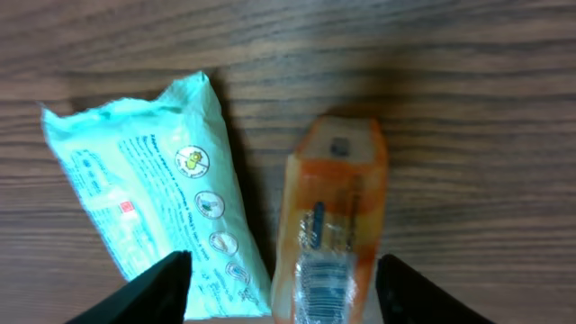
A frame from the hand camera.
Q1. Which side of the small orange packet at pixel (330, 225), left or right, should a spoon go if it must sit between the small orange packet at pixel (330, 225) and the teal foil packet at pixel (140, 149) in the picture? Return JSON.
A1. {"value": "left"}

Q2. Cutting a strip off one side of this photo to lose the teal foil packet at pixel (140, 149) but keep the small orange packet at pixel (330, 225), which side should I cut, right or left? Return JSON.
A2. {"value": "left"}

